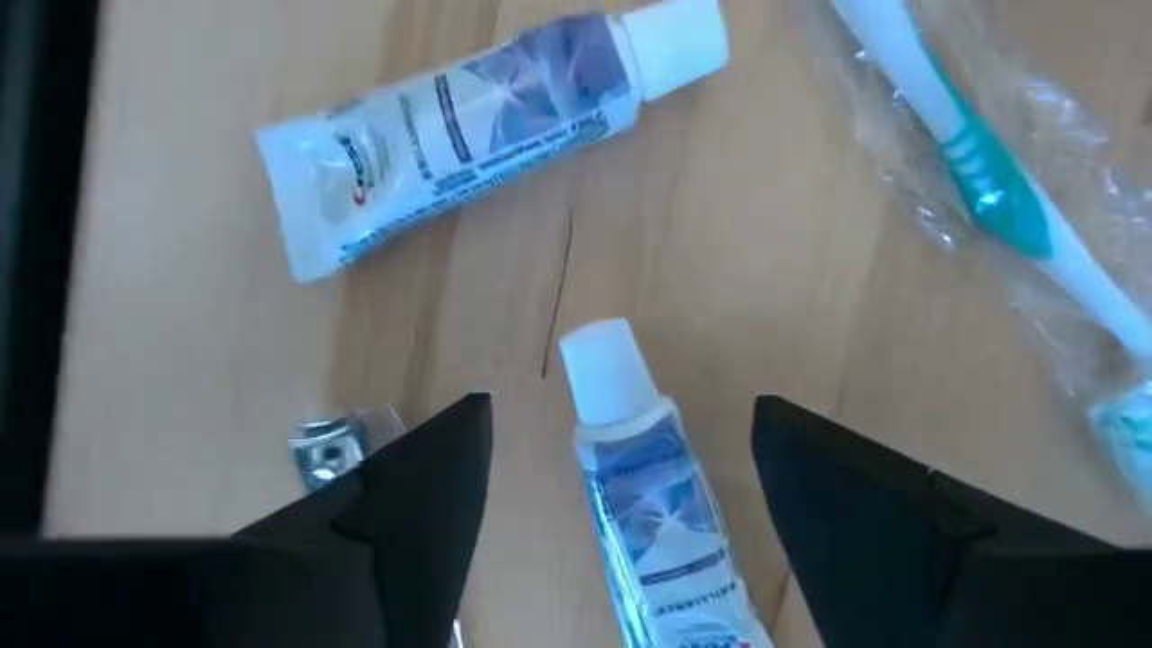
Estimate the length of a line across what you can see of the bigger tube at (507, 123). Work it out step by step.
True size ≈ 9.9 cm
Edges: (277, 209), (728, 42)
Apparent size = sqrt((728 - 277)^2 + (209 - 42)^2) = 481 px
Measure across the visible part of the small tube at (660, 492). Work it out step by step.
True size ≈ 2.5 cm
Edges: (594, 518), (705, 475)
Apparent size = sqrt((705 - 594)^2 + (518 - 475)^2) = 119 px
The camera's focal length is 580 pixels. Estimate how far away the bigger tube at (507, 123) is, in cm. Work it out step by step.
Depth = focal length * true size / apparent size = 580 * 9.9 / 481 = 11.9 cm
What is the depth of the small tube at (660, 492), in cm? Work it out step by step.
Depth = focal length * true size / apparent size = 580 * 2.5 / 119 = 12.2 cm
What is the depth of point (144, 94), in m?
0.134
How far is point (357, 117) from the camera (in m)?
0.120
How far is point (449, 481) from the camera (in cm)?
7.9
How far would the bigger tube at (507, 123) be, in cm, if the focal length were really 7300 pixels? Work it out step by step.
Depth = focal length * true size / apparent size = 7300 * 9.9 / 481 = 150.2 cm
